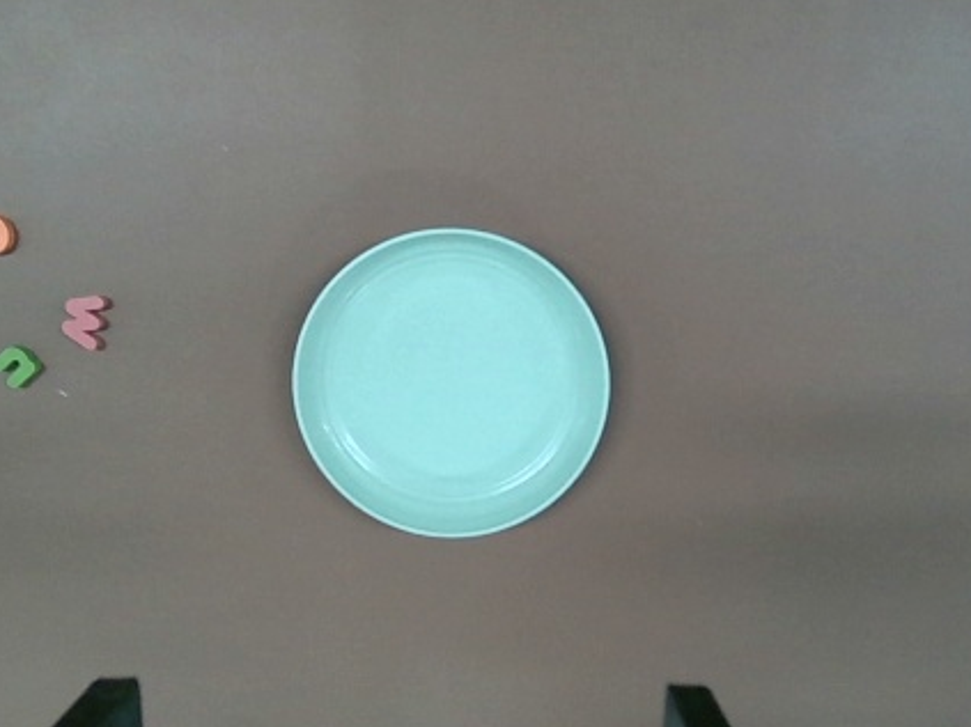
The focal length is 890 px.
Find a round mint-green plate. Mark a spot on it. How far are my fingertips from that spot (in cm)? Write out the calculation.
Where the fingertips would meet: pixel (410, 705), depth ≈ 16.4 cm
Round mint-green plate: pixel (451, 384), depth ≈ 57.7 cm
Ahead = object depth − fingertip depth = 57.7 − 16.4 = 41.3 cm
Right of the fingertips ≈ -0.1 cm
Down from the fingertips ≈ -5.8 cm
Total distance = √(ahead² + right² + down²) = √(41.3² + (-0.1)² + (-5.8)²) = 41.7 cm
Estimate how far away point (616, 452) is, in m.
0.587
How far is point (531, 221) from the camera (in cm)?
55.9
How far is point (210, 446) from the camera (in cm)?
59.7
